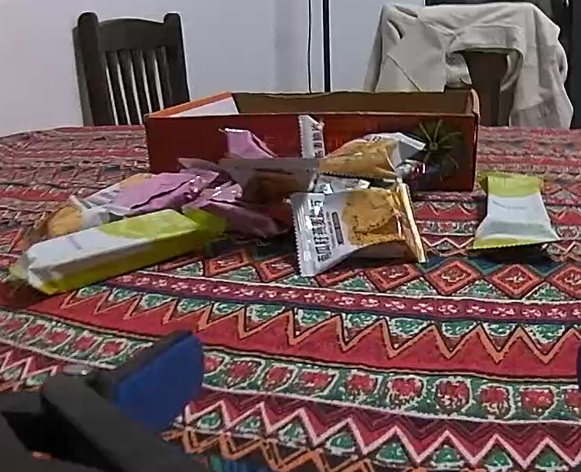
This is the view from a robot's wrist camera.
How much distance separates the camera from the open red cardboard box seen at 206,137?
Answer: Depth: 546 mm.
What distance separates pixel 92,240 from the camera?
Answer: That's 358 mm.
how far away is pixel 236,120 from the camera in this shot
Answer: 531 mm.
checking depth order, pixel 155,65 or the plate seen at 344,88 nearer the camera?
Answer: I can't answer that: there isn't a plate in the photo.
